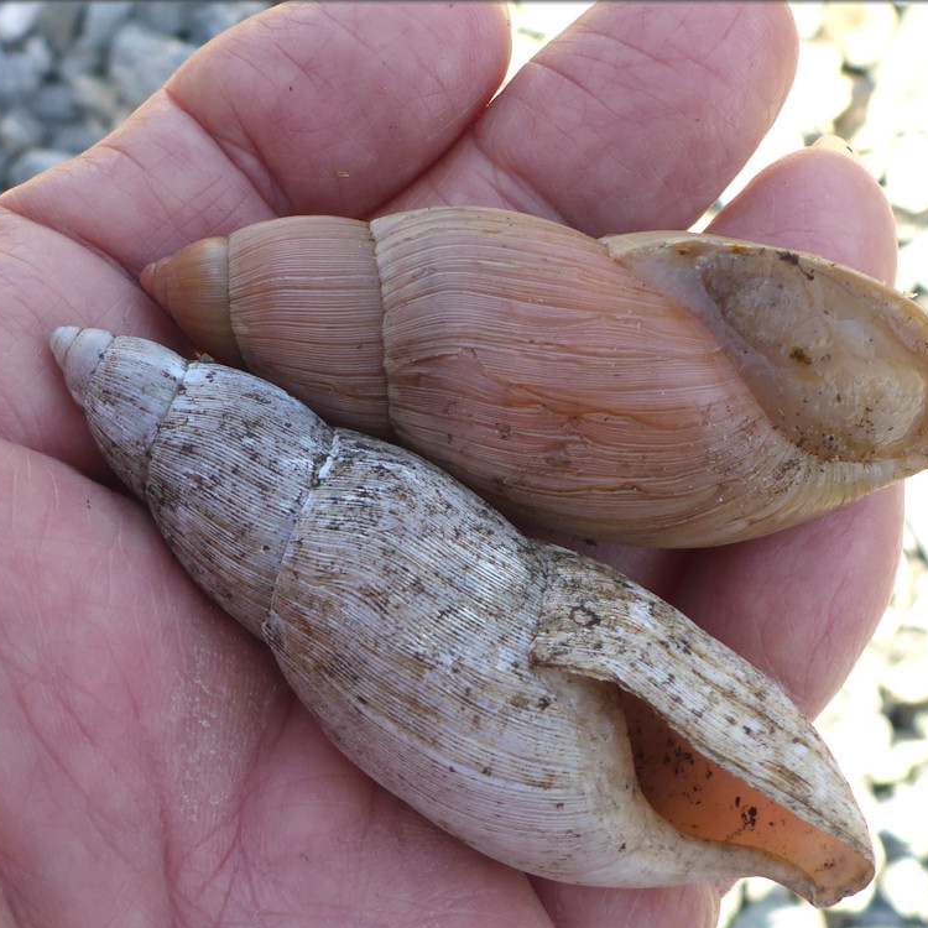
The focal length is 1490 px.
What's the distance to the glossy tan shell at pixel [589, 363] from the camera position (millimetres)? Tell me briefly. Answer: It's about 112 mm away.
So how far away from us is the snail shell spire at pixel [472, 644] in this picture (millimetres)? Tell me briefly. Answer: Its depth is about 108 mm.
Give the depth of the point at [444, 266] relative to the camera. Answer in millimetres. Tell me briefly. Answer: Estimated at 114 mm.
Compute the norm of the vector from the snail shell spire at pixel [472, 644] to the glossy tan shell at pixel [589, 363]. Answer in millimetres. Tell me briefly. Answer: It comes to 23 mm.
